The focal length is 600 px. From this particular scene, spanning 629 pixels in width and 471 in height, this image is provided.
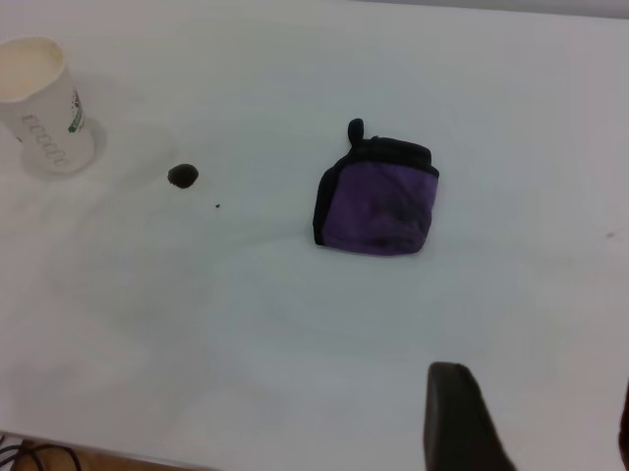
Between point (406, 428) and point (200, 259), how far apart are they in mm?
236

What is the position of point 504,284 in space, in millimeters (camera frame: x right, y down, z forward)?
(171, 38, 526)

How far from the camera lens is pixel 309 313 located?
1.707 feet

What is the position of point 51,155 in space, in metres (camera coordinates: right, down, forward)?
(-0.255, -0.084, 0.596)

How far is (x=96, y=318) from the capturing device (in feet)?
1.735

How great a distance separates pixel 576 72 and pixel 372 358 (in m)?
0.409

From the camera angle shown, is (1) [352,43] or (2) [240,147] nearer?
(2) [240,147]

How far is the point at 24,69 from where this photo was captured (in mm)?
578

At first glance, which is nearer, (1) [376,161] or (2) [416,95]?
(1) [376,161]

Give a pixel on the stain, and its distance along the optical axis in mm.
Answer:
(182, 176), 613 mm

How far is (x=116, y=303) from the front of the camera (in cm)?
53.6

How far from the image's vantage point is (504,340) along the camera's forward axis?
0.498m

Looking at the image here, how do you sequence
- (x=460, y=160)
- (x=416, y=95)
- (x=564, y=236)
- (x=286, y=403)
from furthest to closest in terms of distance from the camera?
(x=416, y=95) → (x=460, y=160) → (x=564, y=236) → (x=286, y=403)

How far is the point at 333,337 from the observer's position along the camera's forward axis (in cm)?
50.7

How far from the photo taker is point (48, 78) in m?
0.581

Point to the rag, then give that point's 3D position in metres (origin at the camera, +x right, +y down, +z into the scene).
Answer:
(379,199), at (0.067, -0.039, 0.562)

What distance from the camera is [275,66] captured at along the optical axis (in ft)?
2.279

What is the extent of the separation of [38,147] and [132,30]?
0.772 ft

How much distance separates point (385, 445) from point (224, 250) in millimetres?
227
